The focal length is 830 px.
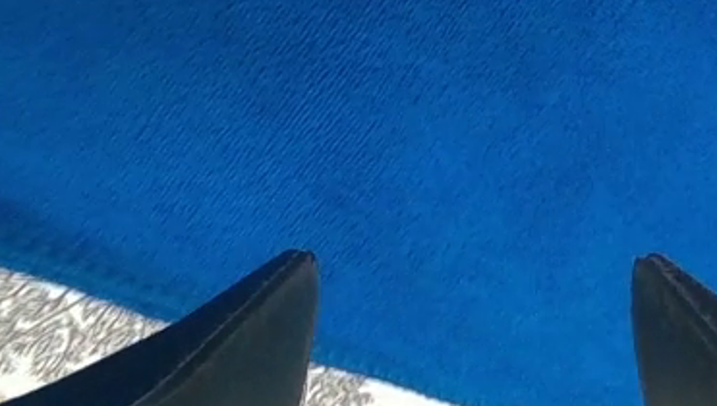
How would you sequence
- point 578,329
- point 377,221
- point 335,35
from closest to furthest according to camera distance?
point 335,35, point 377,221, point 578,329

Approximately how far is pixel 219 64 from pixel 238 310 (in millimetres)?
74

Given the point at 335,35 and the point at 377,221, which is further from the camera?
the point at 377,221

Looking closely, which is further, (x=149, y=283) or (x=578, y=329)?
(x=578, y=329)

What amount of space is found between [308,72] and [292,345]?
6.5 cm

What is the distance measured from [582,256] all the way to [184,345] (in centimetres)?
13.8

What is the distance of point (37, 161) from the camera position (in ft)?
0.600

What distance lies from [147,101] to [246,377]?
0.278 feet

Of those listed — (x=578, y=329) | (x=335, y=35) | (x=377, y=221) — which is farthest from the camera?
(x=578, y=329)

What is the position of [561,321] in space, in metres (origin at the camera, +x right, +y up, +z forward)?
(0.057, -0.033, 0.229)

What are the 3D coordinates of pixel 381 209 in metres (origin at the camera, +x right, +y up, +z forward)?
(0.006, -0.001, 0.200)

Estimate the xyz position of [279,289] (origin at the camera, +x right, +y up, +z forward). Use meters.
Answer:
(-0.011, -0.013, 0.127)

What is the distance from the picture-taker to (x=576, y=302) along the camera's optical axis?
0.226 m

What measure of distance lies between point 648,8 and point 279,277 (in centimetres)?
10.5

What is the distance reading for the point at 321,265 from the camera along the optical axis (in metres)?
0.208

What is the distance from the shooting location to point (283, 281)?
5.15 inches

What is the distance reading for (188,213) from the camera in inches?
7.66

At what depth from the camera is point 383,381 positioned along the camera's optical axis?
0.234 metres

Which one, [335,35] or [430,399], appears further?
[430,399]

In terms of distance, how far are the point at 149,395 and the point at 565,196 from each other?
0.138m

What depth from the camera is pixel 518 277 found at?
218mm

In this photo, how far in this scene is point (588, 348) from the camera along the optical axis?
0.237 metres

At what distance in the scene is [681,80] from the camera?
7.43 inches
